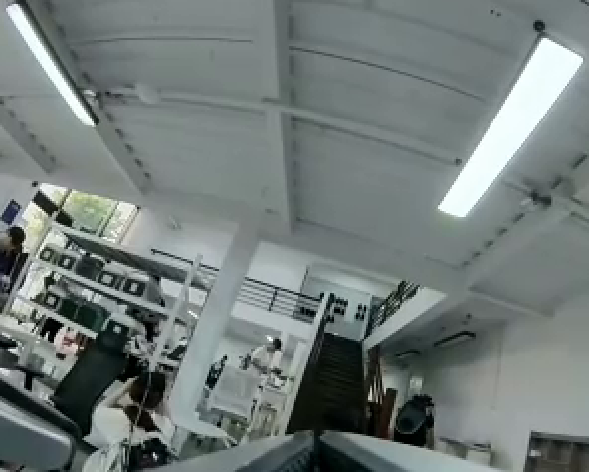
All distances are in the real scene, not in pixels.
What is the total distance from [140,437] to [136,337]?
4.461 ft

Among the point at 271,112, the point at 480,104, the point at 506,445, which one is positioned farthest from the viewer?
the point at 506,445

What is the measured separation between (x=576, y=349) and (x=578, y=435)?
0.883m

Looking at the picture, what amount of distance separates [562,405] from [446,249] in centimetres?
205.0

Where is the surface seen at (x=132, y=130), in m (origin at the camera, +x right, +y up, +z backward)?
(-1.684, 1.134, -2.968)

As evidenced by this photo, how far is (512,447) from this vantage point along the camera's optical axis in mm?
2384

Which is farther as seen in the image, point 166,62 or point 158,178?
point 158,178

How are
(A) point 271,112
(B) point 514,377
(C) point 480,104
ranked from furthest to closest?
(B) point 514,377
(A) point 271,112
(C) point 480,104

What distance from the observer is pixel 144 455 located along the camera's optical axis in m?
1.207

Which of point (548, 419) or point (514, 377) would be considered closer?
point (548, 419)

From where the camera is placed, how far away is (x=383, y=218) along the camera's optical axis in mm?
2872

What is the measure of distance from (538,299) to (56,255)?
5547 mm

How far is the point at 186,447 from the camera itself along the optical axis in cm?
256.6

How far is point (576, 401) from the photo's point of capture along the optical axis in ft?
6.154

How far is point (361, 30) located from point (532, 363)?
378.2 centimetres

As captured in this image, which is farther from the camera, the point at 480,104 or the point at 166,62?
the point at 166,62

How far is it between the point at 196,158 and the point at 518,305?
3946 mm

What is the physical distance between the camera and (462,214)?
69.89 inches

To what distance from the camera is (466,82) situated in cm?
150.0

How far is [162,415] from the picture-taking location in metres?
1.552

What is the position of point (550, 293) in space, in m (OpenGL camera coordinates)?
(2.881, -0.550, -2.669)

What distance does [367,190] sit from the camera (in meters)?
2.625

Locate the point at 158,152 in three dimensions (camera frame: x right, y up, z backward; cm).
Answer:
(-148.4, 93.9, -319.1)
